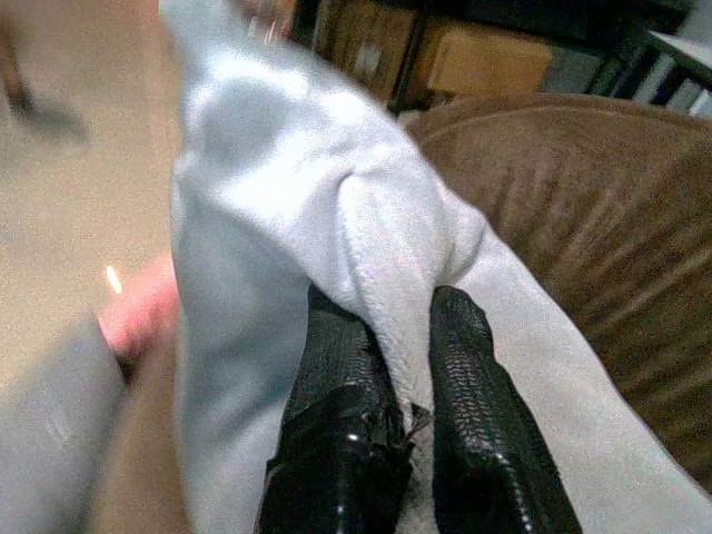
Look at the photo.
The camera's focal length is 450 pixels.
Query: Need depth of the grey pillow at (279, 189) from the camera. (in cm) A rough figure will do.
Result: 10 cm.
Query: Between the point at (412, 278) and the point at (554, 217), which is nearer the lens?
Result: The point at (412, 278).
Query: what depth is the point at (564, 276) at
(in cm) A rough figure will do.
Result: 53 cm.
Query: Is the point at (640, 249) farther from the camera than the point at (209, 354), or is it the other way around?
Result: The point at (640, 249).
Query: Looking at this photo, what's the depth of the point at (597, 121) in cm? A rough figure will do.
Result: 52 cm.
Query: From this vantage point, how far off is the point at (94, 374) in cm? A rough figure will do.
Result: 50 cm.
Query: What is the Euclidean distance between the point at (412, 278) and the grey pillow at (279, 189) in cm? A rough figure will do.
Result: 4 cm.
